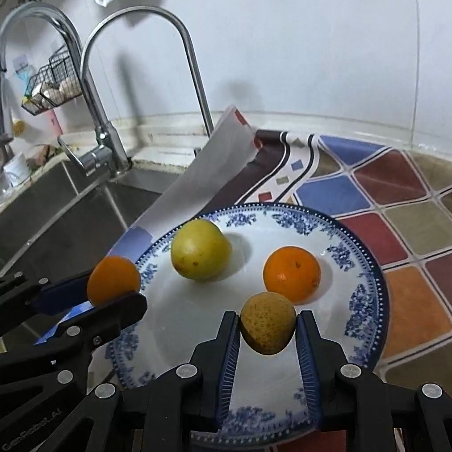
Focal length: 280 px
Operator: Sliding the tap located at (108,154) toward the large yellow-green fruit located at (200,253)? Push it right or left, as the camera sees it?
Robot: right
Operator: Would the lens need a shorter focus distance for the tap than for the large yellow-green fruit located at (200,253)?
Robot: no
Operator: Is the strip of image to the left of the tap wider than the strip to its right?
Robot: no
Operator: Suppose a lens blur is added that grows stronger with distance from the camera. Which of the tap or the large yellow-green fruit located at (200,253) would be more blurred?
Robot: the tap
